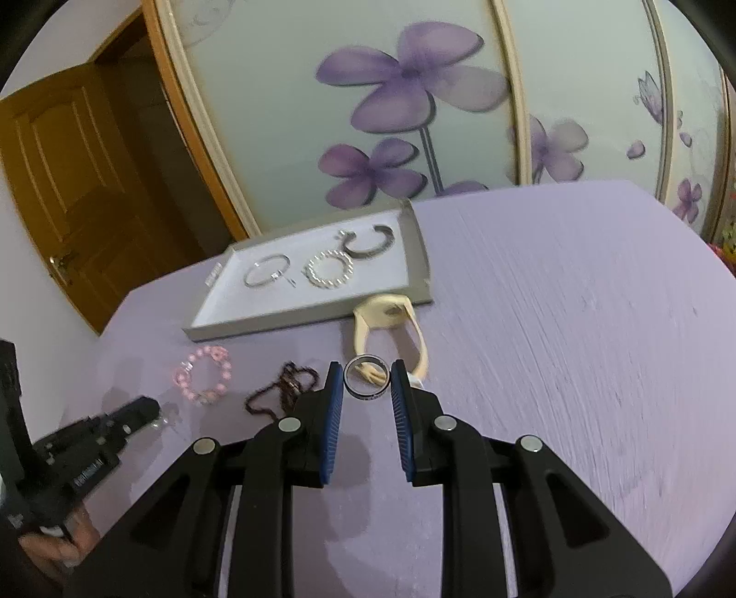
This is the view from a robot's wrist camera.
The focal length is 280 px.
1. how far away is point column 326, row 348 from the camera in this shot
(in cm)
The camera is 25.5 centimetres from point column 326, row 348.
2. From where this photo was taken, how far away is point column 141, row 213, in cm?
About 124.6 centimetres.
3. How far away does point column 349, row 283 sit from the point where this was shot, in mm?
Depth: 315 millimetres.
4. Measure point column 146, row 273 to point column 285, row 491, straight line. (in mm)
Roughly 1740 millimetres.
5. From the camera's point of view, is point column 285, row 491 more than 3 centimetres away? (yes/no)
Yes
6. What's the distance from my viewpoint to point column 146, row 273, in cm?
125.2 centimetres or so.
